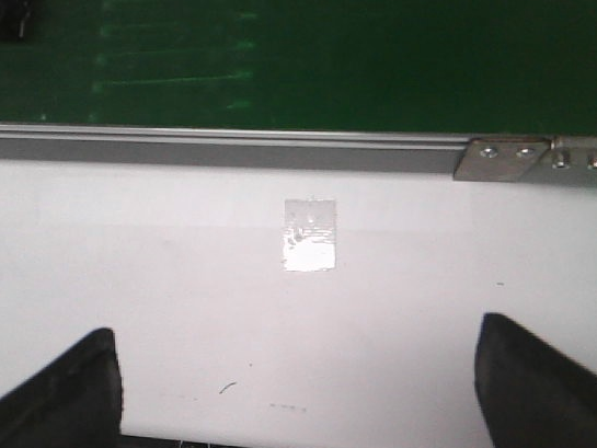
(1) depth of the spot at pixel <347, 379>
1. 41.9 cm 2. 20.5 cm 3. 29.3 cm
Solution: 3
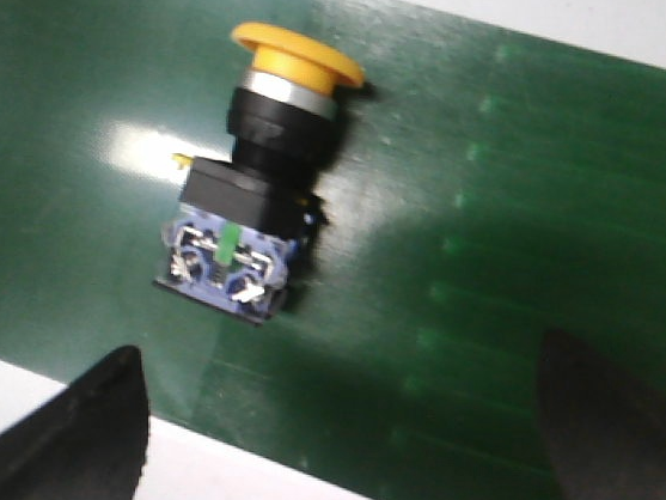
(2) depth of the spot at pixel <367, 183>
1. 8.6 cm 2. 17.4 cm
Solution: 2
